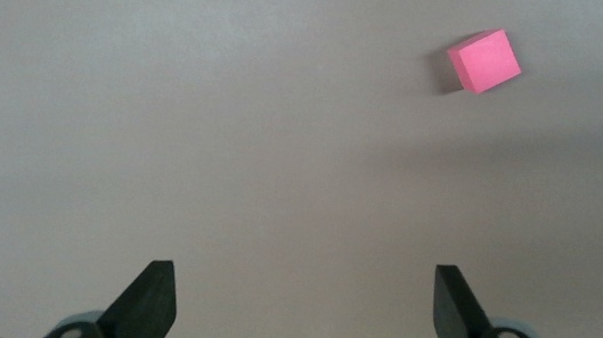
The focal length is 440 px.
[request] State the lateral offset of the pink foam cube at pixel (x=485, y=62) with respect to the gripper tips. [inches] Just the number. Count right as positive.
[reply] +7.7
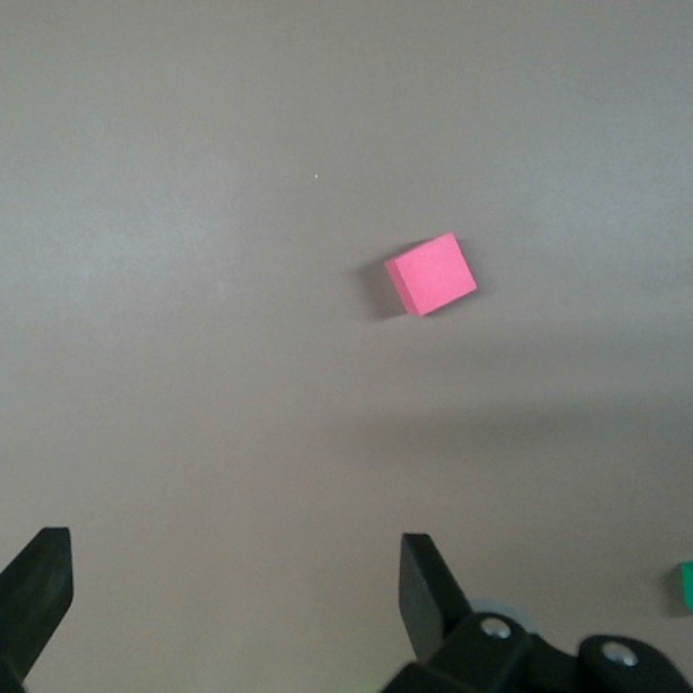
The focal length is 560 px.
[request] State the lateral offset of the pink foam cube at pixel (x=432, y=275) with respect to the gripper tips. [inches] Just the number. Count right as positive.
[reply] +6.3
